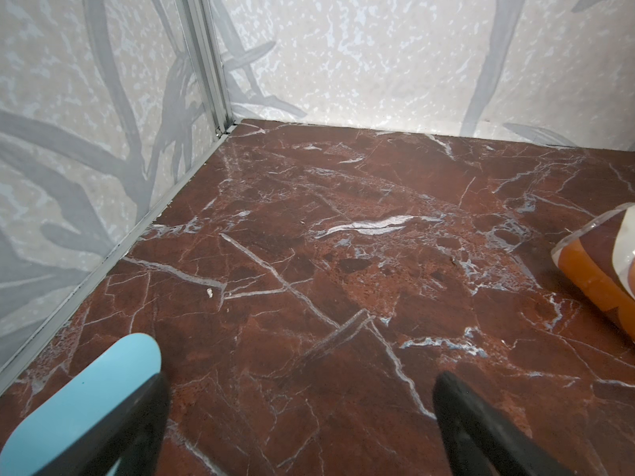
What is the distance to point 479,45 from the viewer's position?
33.9 cm

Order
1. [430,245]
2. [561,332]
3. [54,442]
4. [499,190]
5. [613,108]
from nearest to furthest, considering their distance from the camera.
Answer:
[54,442], [561,332], [430,245], [499,190], [613,108]

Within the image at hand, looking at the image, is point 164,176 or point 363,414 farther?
point 164,176

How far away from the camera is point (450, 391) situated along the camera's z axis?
87mm

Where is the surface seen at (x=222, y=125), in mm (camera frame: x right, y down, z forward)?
(-164, -180, 449)

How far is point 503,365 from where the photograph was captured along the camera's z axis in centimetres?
18.0

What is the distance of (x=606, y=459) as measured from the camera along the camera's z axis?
0.150m

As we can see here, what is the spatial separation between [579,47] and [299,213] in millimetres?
369

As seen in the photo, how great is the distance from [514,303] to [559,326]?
0.028m

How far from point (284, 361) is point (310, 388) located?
23 millimetres

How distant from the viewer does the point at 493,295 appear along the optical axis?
0.214 meters

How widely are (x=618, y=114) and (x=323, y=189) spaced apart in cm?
38.4

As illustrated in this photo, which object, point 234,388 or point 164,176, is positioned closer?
point 234,388

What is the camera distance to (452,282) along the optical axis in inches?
8.70

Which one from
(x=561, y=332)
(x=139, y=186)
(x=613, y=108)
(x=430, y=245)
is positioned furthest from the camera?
(x=613, y=108)

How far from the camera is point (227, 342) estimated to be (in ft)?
0.613

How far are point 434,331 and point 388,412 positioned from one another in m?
0.063

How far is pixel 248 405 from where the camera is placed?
0.162 m

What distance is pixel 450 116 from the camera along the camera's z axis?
39.7 centimetres

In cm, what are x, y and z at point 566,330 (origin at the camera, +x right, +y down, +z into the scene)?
(17.3, 6.0, 19.7)

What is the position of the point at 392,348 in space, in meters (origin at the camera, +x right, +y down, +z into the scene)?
(0.051, 0.070, 0.186)

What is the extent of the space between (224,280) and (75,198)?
187 mm

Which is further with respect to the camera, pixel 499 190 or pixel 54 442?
pixel 499 190
